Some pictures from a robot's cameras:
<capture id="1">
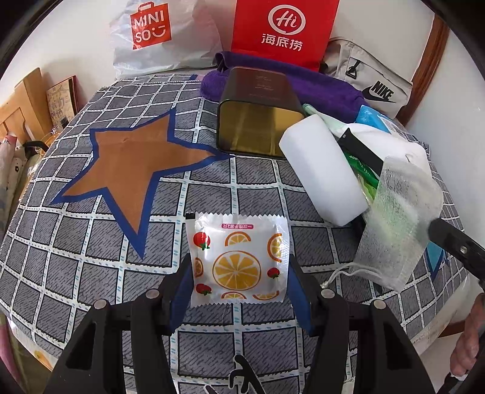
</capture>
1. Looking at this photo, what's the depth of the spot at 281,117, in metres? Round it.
approximately 0.15 m
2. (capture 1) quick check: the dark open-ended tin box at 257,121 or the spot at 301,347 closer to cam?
the spot at 301,347
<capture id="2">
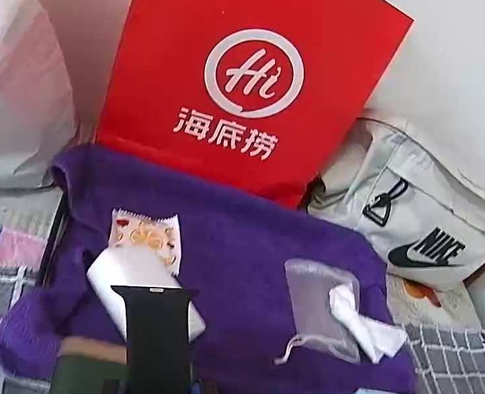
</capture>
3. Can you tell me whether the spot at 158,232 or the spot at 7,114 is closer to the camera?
the spot at 7,114
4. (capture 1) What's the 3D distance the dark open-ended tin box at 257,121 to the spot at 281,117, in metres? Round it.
approximately 0.02 m
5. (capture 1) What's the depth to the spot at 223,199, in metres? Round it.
approximately 0.15 m
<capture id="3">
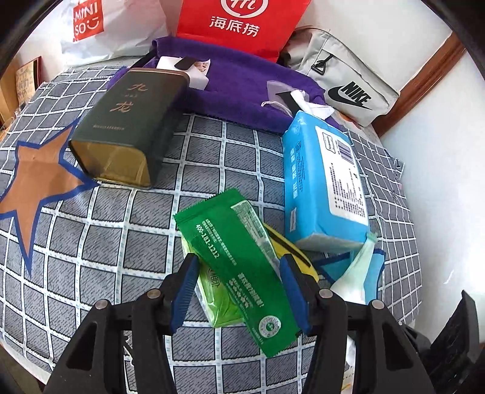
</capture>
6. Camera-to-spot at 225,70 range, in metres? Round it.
approximately 0.27 m
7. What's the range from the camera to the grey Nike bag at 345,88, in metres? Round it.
approximately 0.31 m
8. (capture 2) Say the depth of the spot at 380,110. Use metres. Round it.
approximately 0.44 m
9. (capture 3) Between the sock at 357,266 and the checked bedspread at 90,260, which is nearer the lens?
the checked bedspread
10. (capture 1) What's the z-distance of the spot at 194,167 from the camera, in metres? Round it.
approximately 0.17 m
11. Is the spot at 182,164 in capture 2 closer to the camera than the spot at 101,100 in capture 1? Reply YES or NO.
NO
